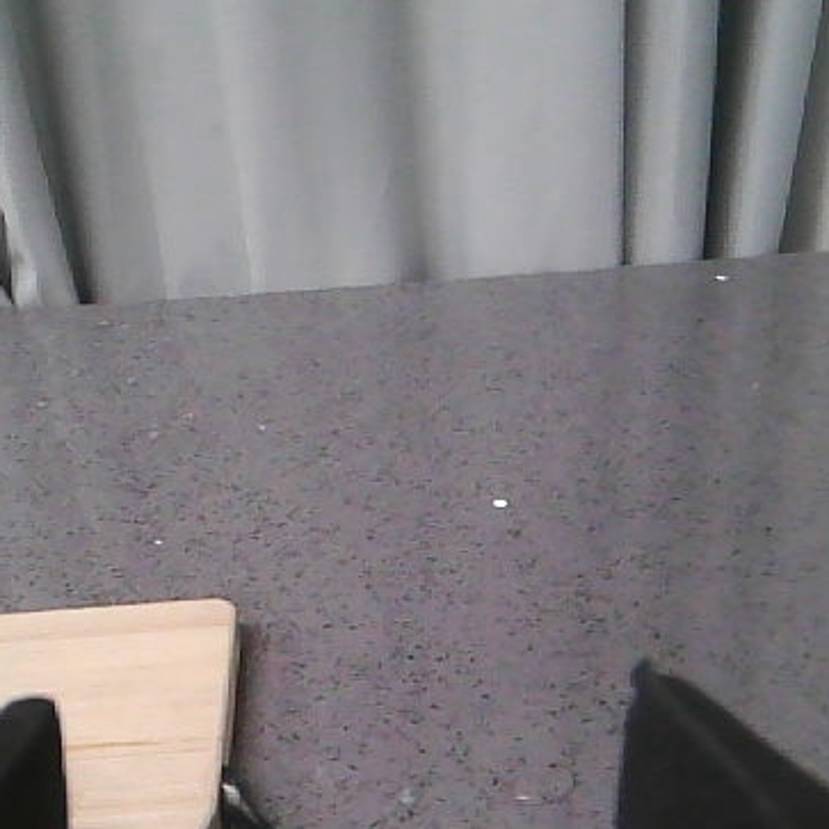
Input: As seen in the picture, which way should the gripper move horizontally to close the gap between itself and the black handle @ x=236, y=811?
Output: left
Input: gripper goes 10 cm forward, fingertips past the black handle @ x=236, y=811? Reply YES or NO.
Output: NO
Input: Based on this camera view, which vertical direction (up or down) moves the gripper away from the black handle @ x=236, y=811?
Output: up
